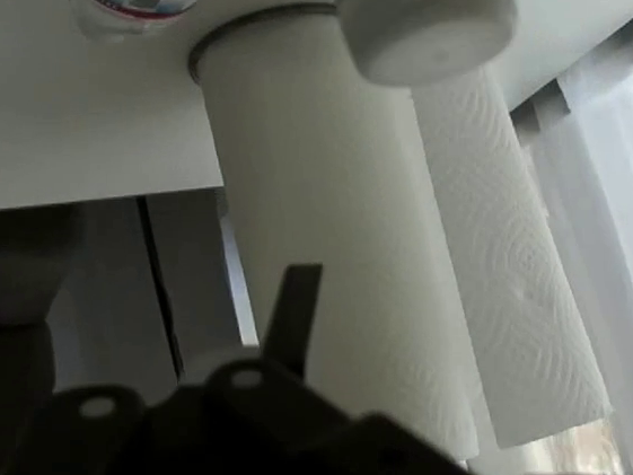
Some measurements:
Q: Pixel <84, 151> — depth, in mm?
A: 681
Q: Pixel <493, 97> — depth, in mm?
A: 463
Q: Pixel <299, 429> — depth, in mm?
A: 101
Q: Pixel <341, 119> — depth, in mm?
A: 497
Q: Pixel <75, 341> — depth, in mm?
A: 1947
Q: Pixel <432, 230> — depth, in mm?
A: 498
